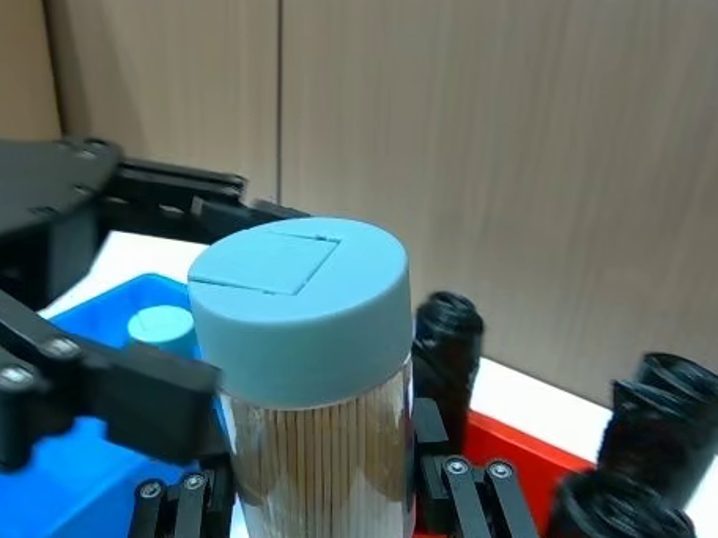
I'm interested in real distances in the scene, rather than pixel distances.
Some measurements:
Distance (point (621, 76), point (714, 283)): 16.3 cm
shallower of point (320, 431) and point (621, 76): point (320, 431)
camera proximity point (402, 81) vs point (714, 283): point (714, 283)
camera range to point (674, 151): 44.4 cm
point (608, 310) camera distance: 51.5 cm
camera-to-point (479, 112) distance: 51.4 cm
true distance point (674, 151) to point (320, 431): 41.1 cm
